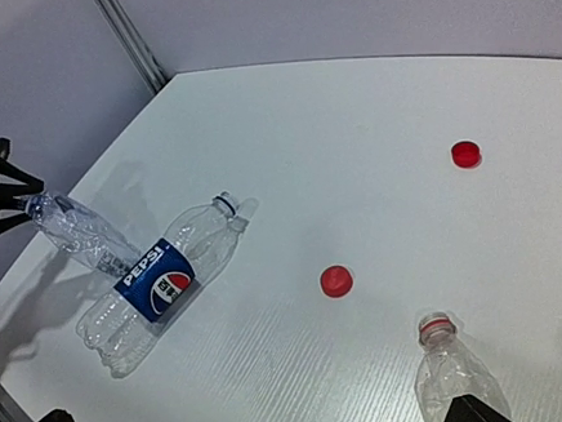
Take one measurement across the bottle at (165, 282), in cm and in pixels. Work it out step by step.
Real span ≈ 24.0 cm
Edges: (97, 353), (237, 209)
Span in the image = sqrt((237 - 97)^2 + (353 - 209)^2) = 201 px
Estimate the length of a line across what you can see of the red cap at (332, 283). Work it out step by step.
Real span ≈ 3.2 cm
Edges: (324, 292), (347, 270)
Span in the image = sqrt((347 - 324)^2 + (292 - 270)^2) = 32 px
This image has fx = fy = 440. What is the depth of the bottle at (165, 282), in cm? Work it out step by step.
Depth = focal length * real span / span in the image = 440 * 24.0 / 201 = 52.5 cm
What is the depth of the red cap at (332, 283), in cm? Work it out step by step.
Depth = focal length * real span / span in the image = 440 * 3.2 / 32 = 44.0 cm
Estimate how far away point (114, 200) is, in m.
0.726
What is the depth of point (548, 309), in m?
0.304
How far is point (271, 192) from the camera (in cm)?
56.1
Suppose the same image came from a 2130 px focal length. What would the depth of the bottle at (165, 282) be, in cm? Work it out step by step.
Depth = focal length * real span / span in the image = 2130 * 24.0 / 201 = 254.3 cm
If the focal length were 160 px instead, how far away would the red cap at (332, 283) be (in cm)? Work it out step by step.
Depth = focal length * real span / span in the image = 160 * 3.2 / 32 = 16.0 cm
